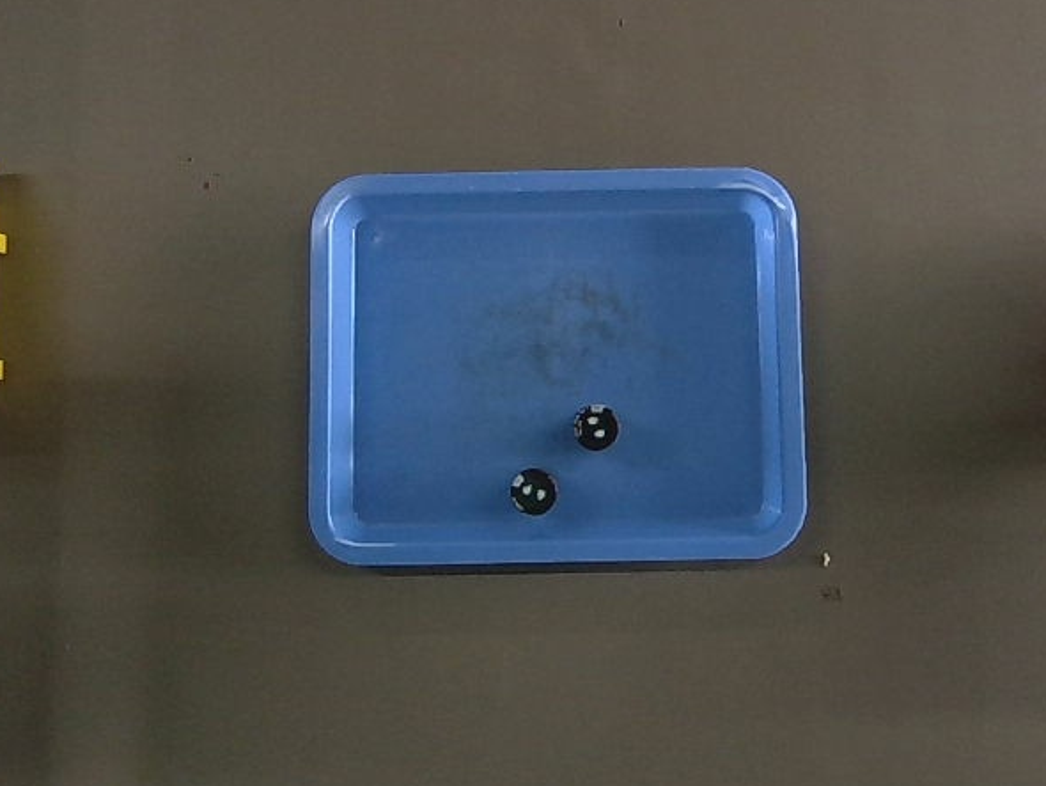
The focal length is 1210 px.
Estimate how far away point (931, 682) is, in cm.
82.8
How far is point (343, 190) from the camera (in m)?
0.84
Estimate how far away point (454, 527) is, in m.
0.84
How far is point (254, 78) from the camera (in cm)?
87.7
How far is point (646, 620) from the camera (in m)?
0.83
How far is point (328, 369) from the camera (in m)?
0.82
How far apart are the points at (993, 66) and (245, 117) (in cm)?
54.1
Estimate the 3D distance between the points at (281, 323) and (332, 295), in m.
0.05
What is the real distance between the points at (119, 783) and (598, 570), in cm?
35.1
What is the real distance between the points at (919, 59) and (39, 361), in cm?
65.7
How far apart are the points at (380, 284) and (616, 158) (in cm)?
18.9
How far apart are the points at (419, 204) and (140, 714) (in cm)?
39.2
